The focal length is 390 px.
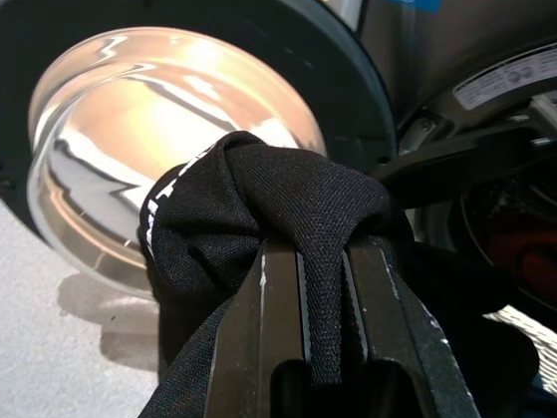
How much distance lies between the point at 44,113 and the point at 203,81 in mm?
143

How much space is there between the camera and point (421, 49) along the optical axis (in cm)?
34.0

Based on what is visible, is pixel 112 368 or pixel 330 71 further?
pixel 112 368

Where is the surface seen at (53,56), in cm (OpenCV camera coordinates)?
(-18.2, -12.3, 30.6)

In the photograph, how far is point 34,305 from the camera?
748mm

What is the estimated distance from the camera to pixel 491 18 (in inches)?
11.65

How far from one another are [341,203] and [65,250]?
0.345 metres

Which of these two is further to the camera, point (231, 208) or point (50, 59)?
point (50, 59)

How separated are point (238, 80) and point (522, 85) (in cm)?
22.6

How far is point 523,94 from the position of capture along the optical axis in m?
0.315

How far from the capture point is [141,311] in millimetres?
764

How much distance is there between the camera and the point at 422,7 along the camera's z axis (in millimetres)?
319

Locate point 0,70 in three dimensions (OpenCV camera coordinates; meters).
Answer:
(-0.234, -0.117, 0.317)

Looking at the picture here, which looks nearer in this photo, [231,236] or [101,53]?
[231,236]

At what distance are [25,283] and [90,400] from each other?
0.990ft

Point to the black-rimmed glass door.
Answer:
(150,129)

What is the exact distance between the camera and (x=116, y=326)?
2.408 feet

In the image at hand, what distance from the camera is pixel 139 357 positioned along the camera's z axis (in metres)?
0.697
